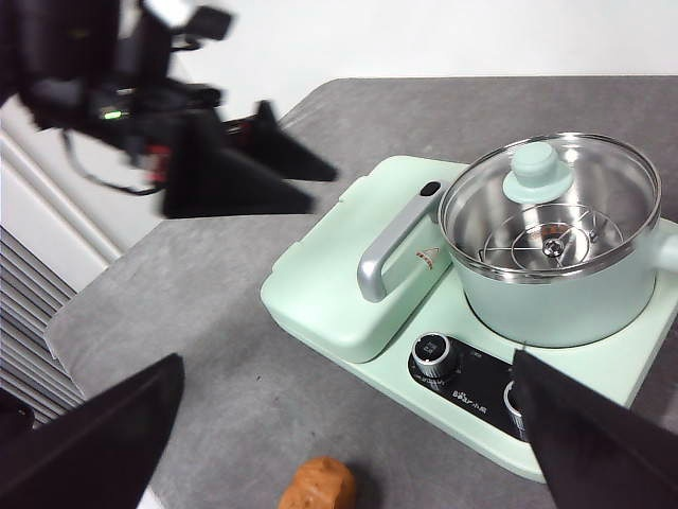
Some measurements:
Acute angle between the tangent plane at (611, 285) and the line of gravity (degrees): 1
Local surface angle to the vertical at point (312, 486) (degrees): 83
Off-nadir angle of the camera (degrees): 51
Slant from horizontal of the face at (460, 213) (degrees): 52
